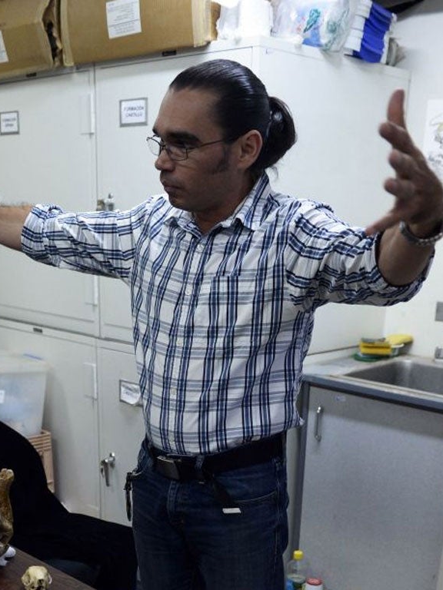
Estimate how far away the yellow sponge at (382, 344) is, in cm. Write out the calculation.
Endpoints: (358, 349), (413, 342)
True size ≈ 21.4 cm
Size in the image = √((413 - 358)² + (349 - 342)²) = 55 px
Focal length ≈ 610 px
Depth = focal length × true size / size in the image = 610 × 21.4 / 55 = 237.3 cm
